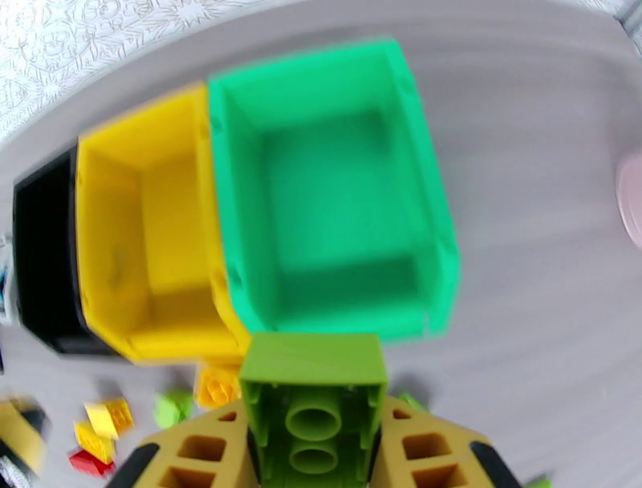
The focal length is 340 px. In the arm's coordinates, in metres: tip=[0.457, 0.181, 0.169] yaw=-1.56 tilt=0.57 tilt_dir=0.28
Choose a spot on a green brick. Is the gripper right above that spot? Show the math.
Green brick: pixel (314, 376)
Going straight down, the gripper lands at: (327, 414)
Offset right in the picture ≈ 0.002 m
Offset up in the picture ≈ 0.022 m
Picture right, in the arm's axes = (cos(yaw), sin(yaw)) = (cos(-1.56), sin(-1.56)) = (0.011, -1.000)
Picture up, in the arm's axes = (-sin(yaw), cos(yaw)) = (1.000, 0.011)
Move = offset right × picture right + offset up × picture up = 0.002 × (0.011, -1.000) + 0.022 × (1.000, 0.011) = (0.022, -0.002) m
Target = tip + move = (0.457, 0.181) + (0.022, -0.002) = (0.479, 0.179) m
Distance to move = √(0.022² + (-0.002)²) = 0.022 m
Lined up (within 0.02 m)? 0.022 ≥ 0.02, so no
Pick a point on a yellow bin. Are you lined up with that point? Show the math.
Yellow bin: pixel (145, 241)
Going straight down, the gripper lands at: (327, 414)
Offset right in the picture ≈ -0.177 m
Offset up in the picture ≈ 0.067 m
Picture right, in the arm's axes = (cos(yaw), sin(yaw)) = (cos(-1.56), sin(-1.56)) = (0.011, -1.000)
Picture up, in the arm's axes = (-sin(yaw), cos(yaw)) = (1.000, 0.011)
Move = offset right × picture right + offset up × picture up = -0.177 × (0.011, -1.000) + 0.067 × (1.000, 0.011) = (0.065, 0.178) m
Target = tip + move = (0.457, 0.181) + (0.065, 0.178) = (0.522, 0.359) m
Distance to move = √(0.065² + 0.178²) = 0.189 m
Lined up (within 0.02 m)? 0.189 ≥ 0.02, so no
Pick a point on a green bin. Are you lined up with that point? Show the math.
Green bin: pixel (330, 200)
Going straight down, the gripper lands at: (327, 414)
Offset right in the picture ≈ -0.020 m
Offset up in the picture ≈ 0.094 m
Picture right, in the arm's axes = (cos(yaw), sin(yaw)) = (cos(-1.56), sin(-1.56)) = (0.011, -1.000)
Picture up, in the arm's axes = (-sin(yaw), cos(yaw)) = (1.000, 0.011)
Move = offset right × picture right + offset up × picture up = -0.020 × (0.011, -1.000) + 0.094 × (1.000, 0.011) = (0.094, 0.021) m
Target = tip + move = (0.457, 0.181) + (0.094, 0.021) = (0.551, 0.202) m
Distance to move = √(0.094² + 0.021²) = 0.096 m
Lined up (within 0.02 m)? 0.096 ≥ 0.02, so no
